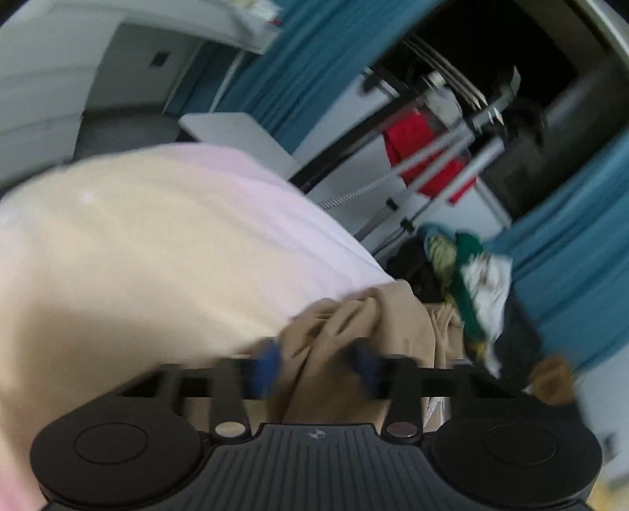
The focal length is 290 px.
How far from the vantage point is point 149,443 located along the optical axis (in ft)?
0.164

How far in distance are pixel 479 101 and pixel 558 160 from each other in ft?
2.136

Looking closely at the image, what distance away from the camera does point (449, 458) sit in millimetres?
49

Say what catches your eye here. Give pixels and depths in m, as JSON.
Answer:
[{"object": "pale bedcover", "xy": [157, 244], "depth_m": 0.164}]

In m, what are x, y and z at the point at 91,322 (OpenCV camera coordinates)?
(-0.115, 0.025, 0.115)

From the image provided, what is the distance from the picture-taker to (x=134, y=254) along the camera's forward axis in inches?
5.92

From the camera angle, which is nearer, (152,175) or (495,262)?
(152,175)

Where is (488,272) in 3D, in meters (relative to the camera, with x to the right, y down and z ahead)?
(0.661, -0.006, 1.003)

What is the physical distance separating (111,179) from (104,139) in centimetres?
126.7

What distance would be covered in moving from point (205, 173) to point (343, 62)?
1282mm

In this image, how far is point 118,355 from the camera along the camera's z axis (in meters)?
0.117

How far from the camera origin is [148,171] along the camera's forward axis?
8.01 inches

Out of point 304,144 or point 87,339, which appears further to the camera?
point 304,144

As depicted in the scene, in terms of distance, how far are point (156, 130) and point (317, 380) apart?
1.628 metres

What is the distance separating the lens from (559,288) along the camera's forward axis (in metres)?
1.232

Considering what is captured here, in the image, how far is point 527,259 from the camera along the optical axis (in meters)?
1.255

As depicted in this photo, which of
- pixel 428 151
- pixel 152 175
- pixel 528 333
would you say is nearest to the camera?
pixel 152 175

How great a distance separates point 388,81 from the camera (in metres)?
1.199
